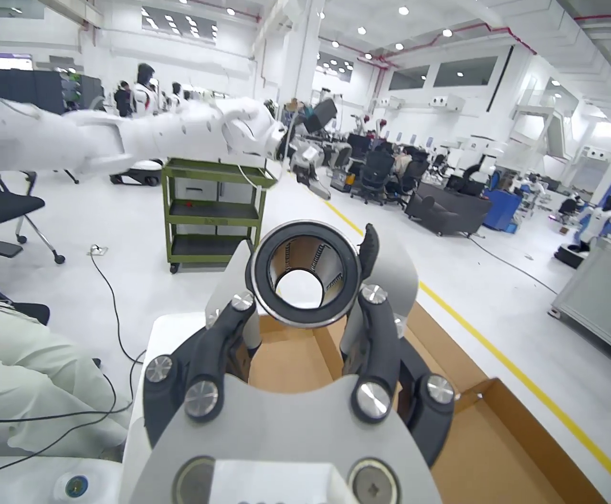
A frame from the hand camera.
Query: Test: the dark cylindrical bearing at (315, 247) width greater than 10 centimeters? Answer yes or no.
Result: No.
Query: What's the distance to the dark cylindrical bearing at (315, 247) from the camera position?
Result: 11.3 centimeters.
